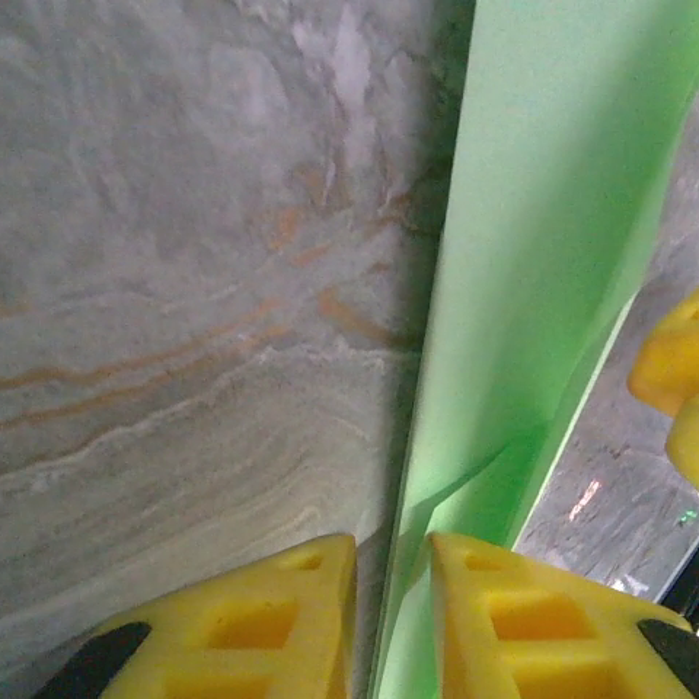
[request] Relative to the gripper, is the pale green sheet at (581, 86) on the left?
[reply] No
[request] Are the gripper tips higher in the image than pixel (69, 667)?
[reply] Yes
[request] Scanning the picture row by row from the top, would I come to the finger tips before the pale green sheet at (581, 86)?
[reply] No
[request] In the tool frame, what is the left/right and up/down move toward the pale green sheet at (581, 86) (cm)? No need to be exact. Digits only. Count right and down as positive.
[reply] [3, -7]
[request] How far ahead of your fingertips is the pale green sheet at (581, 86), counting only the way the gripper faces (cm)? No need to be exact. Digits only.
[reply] 4
